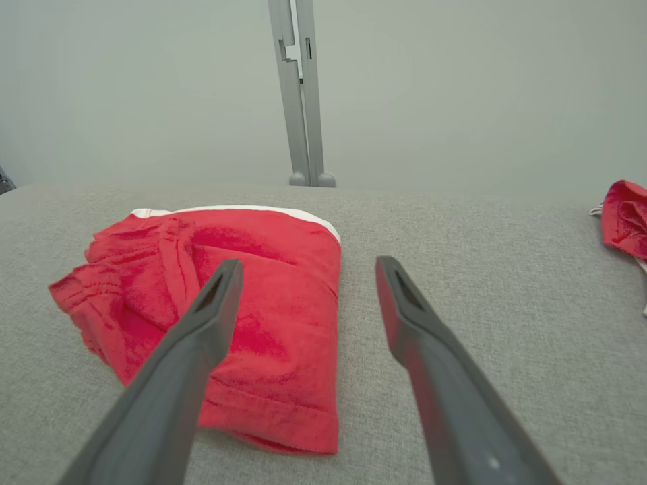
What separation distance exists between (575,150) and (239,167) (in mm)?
665

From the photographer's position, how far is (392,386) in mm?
191

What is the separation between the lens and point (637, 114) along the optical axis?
54.9 centimetres

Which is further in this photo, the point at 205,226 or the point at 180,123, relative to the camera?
the point at 180,123

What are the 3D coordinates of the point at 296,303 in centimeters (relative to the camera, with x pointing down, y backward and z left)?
(3.5, -19.2, 1.6)

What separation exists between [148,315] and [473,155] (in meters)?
0.64

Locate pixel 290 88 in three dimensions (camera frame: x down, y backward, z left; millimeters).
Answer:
(-304, -652, 66)

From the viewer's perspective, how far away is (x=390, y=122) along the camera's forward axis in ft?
2.13

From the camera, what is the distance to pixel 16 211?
42.8 centimetres

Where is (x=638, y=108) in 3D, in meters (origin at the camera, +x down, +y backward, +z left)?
(-0.213, -0.543, -0.498)

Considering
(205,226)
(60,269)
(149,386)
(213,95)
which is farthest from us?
(213,95)

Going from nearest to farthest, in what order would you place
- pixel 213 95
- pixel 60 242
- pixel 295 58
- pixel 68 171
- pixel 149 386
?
pixel 149 386 < pixel 60 242 < pixel 295 58 < pixel 213 95 < pixel 68 171

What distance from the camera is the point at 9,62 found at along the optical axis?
75.4 centimetres

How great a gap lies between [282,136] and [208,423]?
64.9cm

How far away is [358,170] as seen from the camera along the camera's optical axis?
72.3 centimetres

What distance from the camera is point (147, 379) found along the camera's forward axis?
63mm

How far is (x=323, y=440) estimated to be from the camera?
6.27 inches

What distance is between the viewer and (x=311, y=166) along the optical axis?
0.75m

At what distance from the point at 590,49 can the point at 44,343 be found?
2.517 ft

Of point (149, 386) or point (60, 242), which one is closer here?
point (149, 386)

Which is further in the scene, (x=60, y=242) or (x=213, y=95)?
(x=213, y=95)

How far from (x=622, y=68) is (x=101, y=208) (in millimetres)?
778

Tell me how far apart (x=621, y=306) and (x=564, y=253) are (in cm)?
5.9
